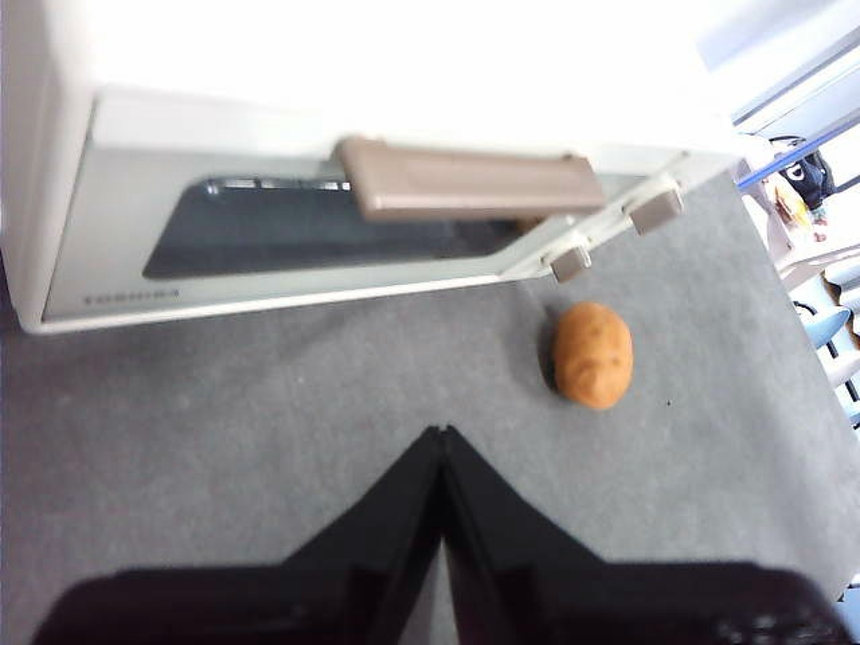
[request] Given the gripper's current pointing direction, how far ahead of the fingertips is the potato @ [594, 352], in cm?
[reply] I'd say 32 centimetres.
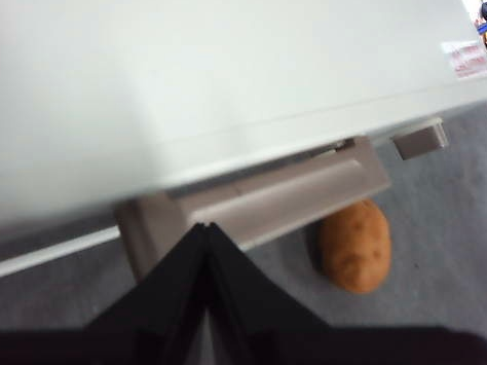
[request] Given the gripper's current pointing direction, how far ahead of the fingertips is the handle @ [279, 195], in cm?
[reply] I'd say 5 centimetres.
